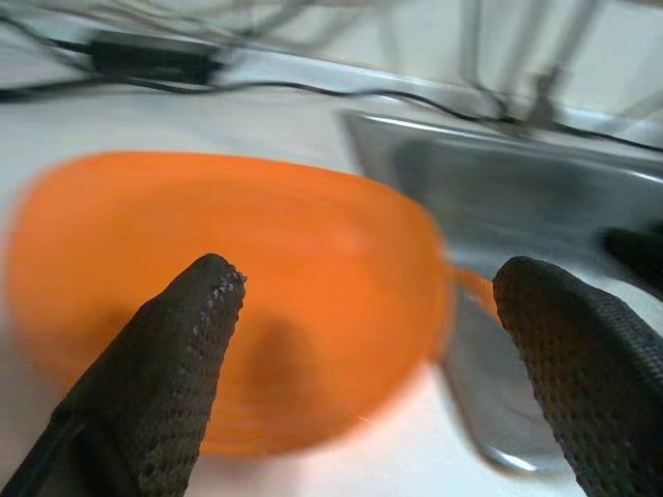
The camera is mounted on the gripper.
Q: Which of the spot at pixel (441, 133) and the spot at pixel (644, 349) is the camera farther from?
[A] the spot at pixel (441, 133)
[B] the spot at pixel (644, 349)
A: A
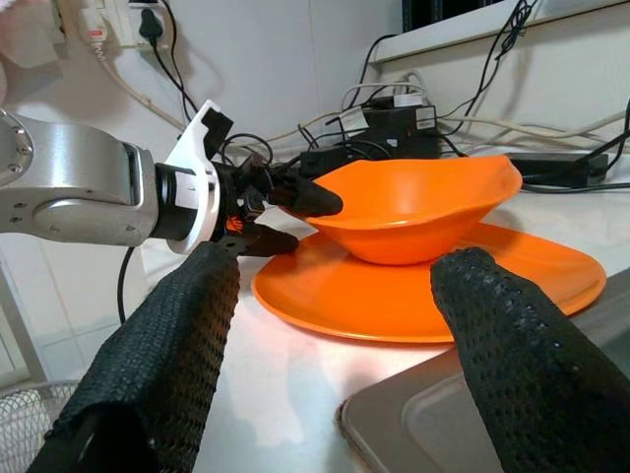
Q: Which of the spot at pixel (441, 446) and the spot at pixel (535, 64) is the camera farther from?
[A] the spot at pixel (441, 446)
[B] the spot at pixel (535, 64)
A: B
